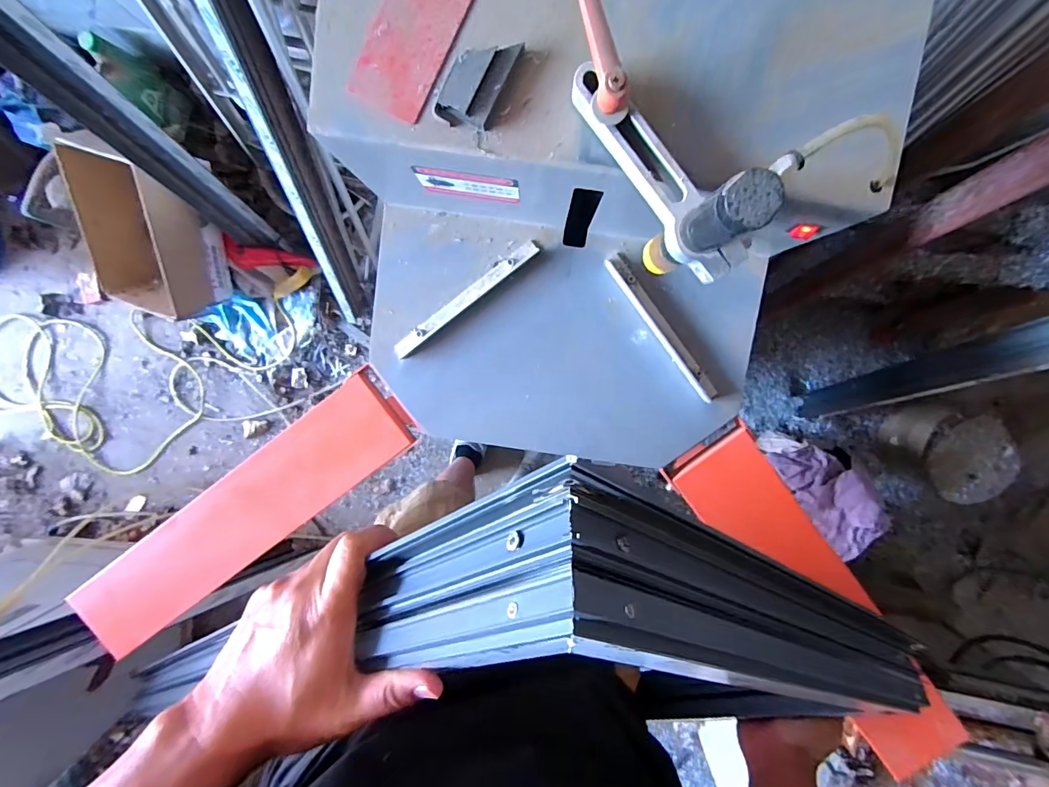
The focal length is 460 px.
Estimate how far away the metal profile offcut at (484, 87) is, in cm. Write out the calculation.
Edges: (435, 114), (523, 44)
True size ~ 9.2 cm
Size in the image = sqrt((523 - 435)**2 + (114 - 44)**2) = 112 px
Depth = focal length * true size / size in the image = 460 * 9.2 / 112 = 37.8 cm
